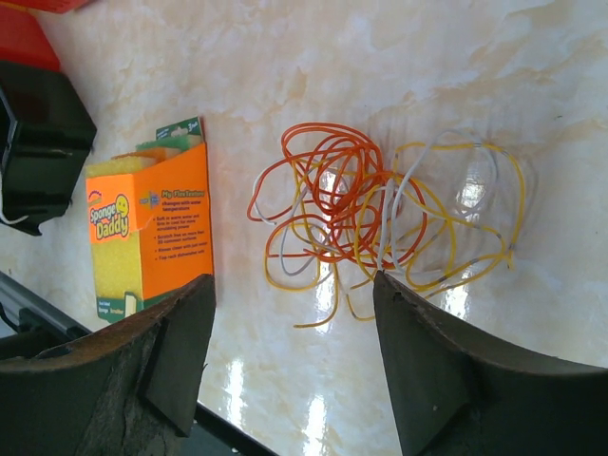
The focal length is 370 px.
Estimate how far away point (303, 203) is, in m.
0.247
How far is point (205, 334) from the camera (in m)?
0.132
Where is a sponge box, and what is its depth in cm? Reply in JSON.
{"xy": [152, 233], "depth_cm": 26.4}
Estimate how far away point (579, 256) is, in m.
0.166
